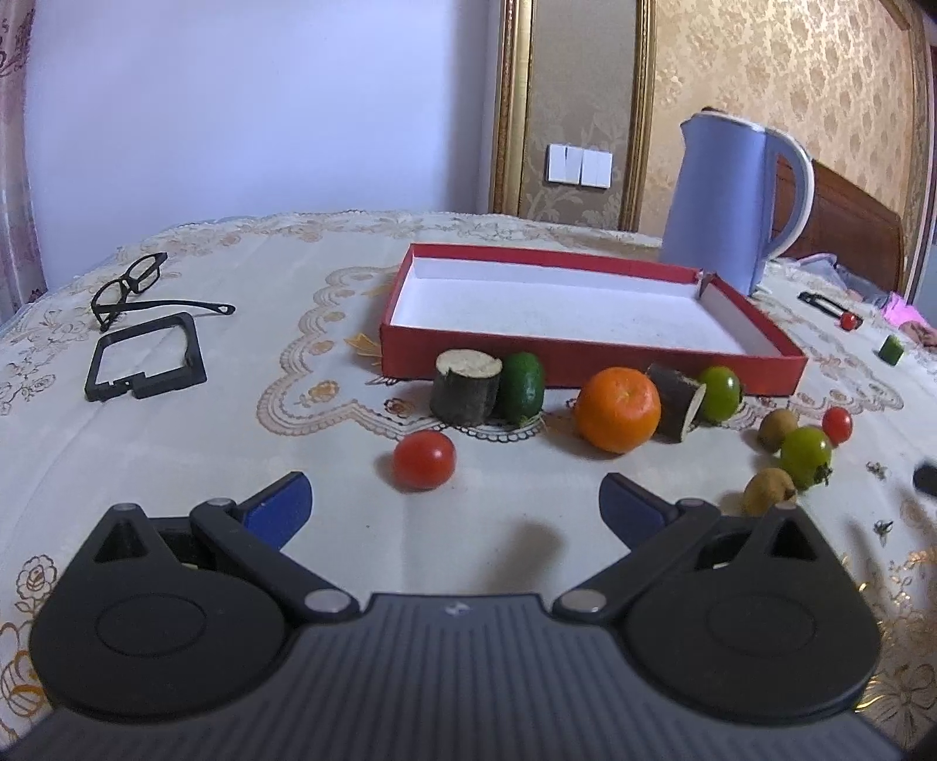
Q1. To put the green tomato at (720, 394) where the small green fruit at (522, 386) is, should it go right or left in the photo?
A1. Left.

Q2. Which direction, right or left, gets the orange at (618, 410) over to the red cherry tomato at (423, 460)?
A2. Left.

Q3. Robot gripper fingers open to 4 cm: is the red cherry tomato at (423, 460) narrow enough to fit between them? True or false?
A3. True.

